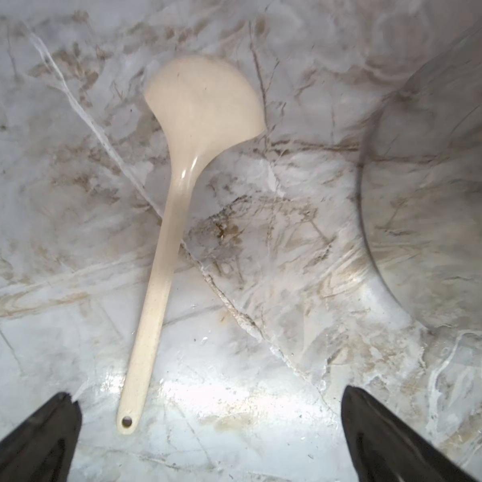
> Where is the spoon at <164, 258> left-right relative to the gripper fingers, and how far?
Left by 1.3 inches
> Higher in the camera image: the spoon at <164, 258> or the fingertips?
The spoon at <164, 258>
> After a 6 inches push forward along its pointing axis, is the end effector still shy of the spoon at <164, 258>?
No
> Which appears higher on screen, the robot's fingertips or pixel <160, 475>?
The robot's fingertips
